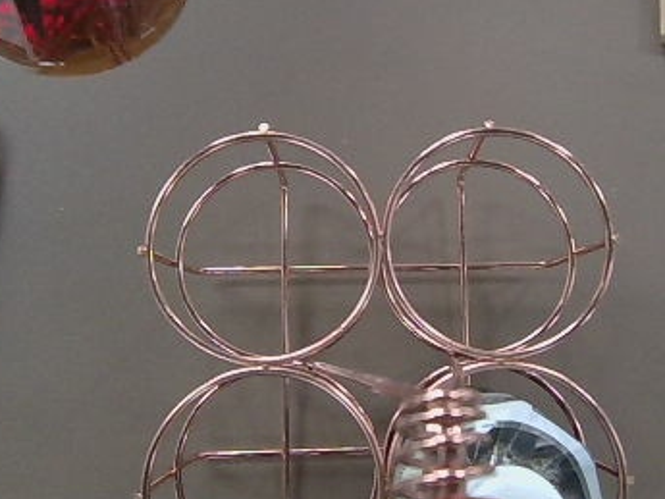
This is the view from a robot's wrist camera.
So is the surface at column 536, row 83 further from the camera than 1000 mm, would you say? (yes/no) no
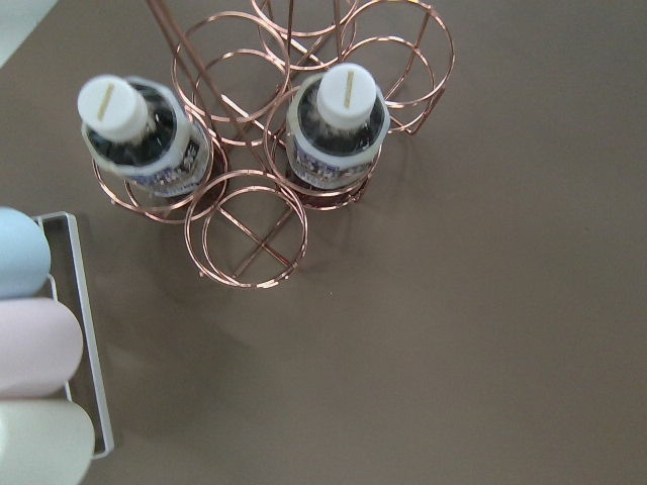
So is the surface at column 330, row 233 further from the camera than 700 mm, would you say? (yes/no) no
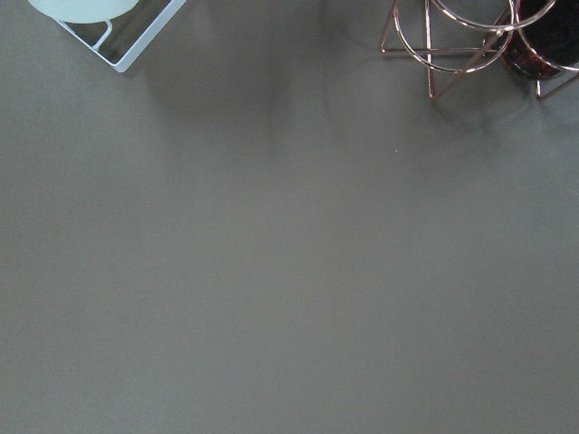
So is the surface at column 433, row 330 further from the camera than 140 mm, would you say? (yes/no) yes
